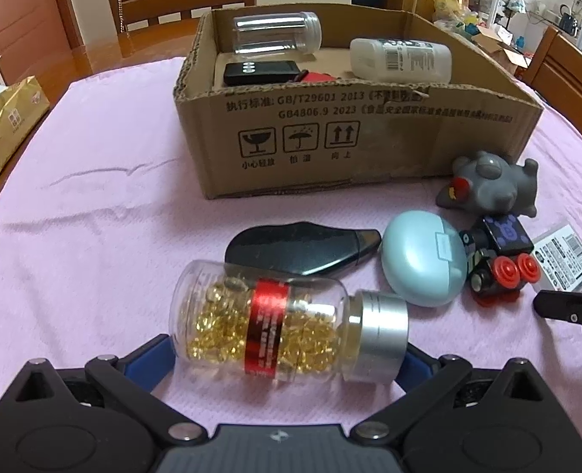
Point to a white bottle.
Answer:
(402, 61)

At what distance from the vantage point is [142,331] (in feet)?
0.478

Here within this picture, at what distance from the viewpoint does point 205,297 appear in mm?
114

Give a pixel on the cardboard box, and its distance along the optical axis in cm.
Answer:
[368, 146], 18.2 cm

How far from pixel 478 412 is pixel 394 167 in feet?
0.552

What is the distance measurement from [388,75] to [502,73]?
0.104 meters

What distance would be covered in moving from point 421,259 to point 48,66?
0.703 m

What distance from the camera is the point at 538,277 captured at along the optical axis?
141 millimetres

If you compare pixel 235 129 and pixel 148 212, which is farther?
pixel 148 212

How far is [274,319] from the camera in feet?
0.357

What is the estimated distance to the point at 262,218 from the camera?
0.190 m

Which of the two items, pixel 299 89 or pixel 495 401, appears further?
pixel 299 89

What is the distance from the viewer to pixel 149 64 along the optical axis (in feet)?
1.112

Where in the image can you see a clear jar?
(278,33)

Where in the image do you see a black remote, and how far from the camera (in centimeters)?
(261,72), 25.4 centimeters

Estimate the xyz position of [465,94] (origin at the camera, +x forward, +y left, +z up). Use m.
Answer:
(0.155, -0.104, 0.086)

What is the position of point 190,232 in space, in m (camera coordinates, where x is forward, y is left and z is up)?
(0.183, 0.060, 0.003)

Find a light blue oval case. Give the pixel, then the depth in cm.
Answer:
(423, 259), 15.2 cm

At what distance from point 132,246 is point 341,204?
0.132 m

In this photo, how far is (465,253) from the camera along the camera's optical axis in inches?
6.29

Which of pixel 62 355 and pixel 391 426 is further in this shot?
pixel 62 355

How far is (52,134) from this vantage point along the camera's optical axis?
0.259m
